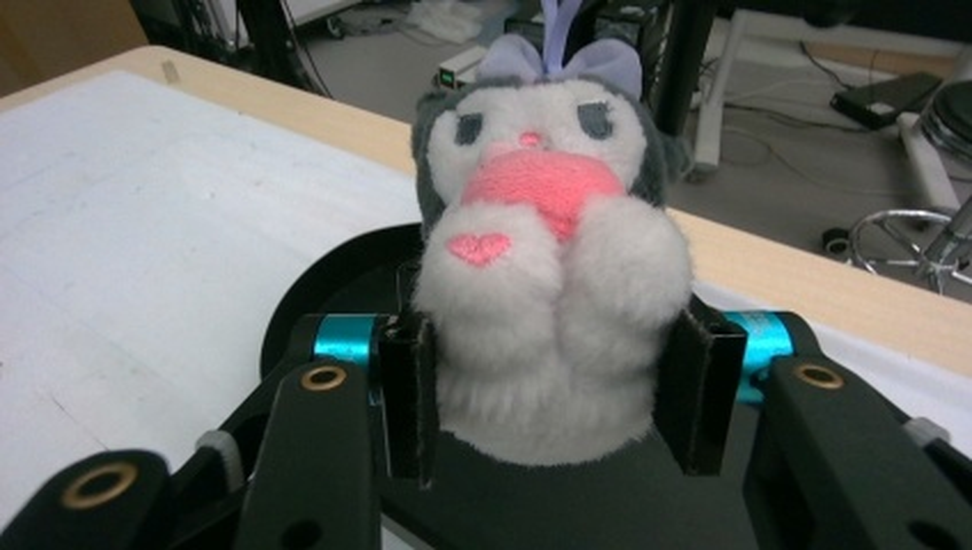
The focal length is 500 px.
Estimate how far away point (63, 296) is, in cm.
29.2
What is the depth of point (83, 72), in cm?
55.0
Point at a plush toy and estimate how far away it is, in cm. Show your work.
Pixel: (555, 285)
Opposite edges: (427, 249), (686, 249)
Size in pixels = 686 - 427 = 259 px
True size ~ 4.1 cm
Distance = focal length * true size / size in pixels = 500 * 4.1 / 259 = 7.9 cm
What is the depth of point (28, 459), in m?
0.223
